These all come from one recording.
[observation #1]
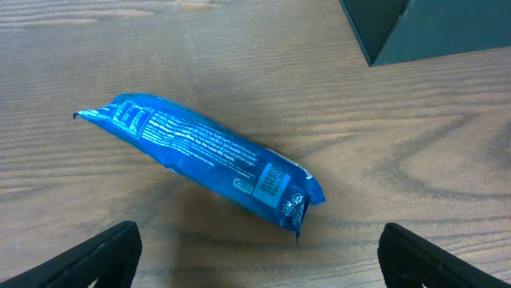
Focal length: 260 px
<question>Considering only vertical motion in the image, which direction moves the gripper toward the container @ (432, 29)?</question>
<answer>up</answer>
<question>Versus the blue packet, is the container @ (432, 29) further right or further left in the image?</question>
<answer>right</answer>
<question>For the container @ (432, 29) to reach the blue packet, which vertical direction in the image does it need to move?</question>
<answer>down</answer>
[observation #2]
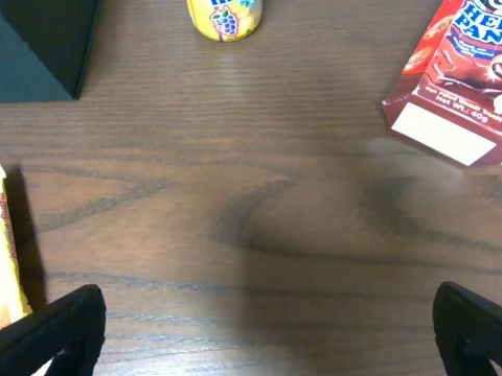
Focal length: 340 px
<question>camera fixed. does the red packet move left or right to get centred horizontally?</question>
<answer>left</answer>
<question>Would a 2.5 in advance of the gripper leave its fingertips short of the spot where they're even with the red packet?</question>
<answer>yes</answer>
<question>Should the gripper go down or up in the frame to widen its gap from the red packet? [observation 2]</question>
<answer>down</answer>
